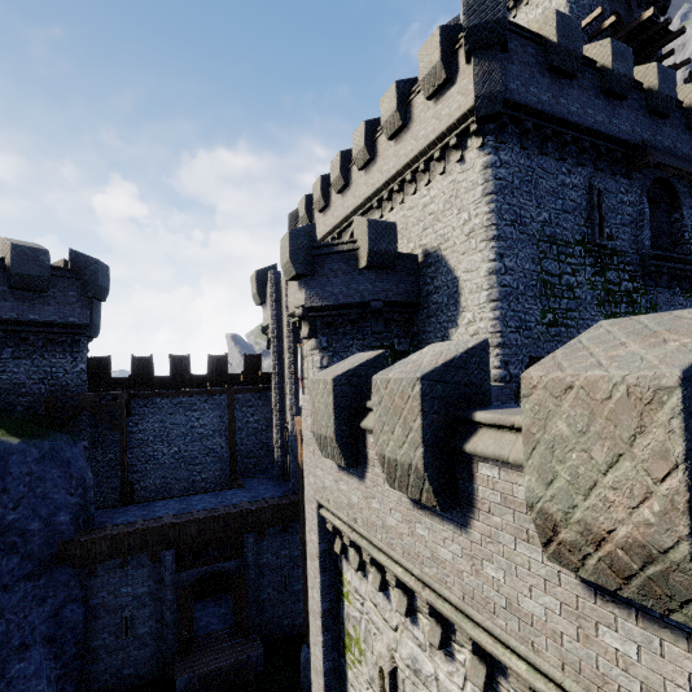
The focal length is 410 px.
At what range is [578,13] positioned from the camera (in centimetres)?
2512

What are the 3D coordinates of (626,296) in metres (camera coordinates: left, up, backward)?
(-11.46, 2.00, -16.40)

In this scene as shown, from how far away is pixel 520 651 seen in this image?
428 cm

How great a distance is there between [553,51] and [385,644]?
1842cm

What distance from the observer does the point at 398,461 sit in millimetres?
5786

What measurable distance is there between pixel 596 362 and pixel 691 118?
881 inches

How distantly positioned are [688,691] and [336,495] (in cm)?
698

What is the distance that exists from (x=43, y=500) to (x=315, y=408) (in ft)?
41.8

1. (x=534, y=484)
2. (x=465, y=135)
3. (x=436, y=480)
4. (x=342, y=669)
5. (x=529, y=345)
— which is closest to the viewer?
(x=534, y=484)

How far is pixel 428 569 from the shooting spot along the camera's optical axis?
5962mm

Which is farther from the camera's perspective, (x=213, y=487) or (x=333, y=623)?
(x=213, y=487)

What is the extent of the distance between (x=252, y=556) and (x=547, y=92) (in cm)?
2100

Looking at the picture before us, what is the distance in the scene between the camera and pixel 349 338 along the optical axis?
17.6 metres

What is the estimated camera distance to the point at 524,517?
4.33m

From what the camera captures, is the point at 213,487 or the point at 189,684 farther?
the point at 213,487

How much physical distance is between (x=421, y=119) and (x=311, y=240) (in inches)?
255

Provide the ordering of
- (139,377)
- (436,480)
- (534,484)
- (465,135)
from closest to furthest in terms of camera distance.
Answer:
(534,484) → (436,480) → (465,135) → (139,377)

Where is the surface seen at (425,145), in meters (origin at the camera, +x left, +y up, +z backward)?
(-3.18, 7.81, -16.54)

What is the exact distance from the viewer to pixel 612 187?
16.4 meters

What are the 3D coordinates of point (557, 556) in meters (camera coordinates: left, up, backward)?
(-1.93, -1.92, -3.57)

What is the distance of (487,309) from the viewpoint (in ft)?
45.9

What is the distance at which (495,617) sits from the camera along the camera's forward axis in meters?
4.70

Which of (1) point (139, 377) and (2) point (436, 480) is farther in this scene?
(1) point (139, 377)
